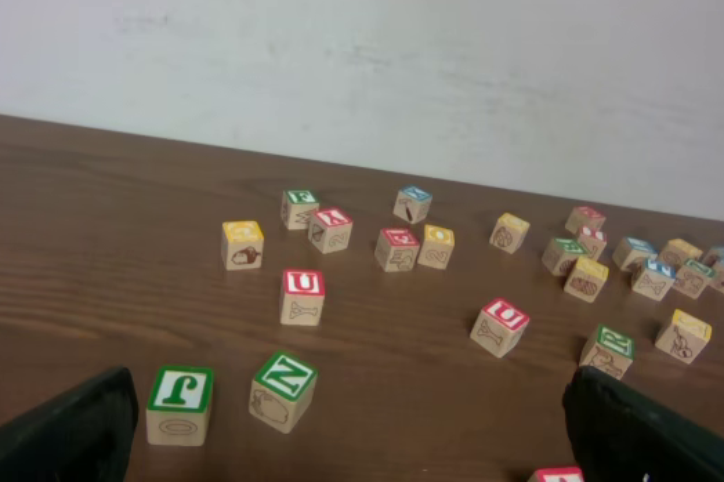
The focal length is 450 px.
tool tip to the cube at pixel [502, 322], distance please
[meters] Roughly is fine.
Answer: 0.28 m in a straight line.
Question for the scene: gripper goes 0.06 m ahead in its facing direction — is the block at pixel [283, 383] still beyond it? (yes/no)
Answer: Yes.
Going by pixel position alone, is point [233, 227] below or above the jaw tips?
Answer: Point [233, 227] appears above the jaw tips in the frame.
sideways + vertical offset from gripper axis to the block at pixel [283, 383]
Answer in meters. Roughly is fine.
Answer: Go 0.04 m left and 0.12 m down.
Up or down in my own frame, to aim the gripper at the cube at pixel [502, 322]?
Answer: Move the gripper down.
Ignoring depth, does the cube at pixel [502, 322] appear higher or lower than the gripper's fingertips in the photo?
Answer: In the photo, the cube at pixel [502, 322] appears higher than the gripper's fingertips.
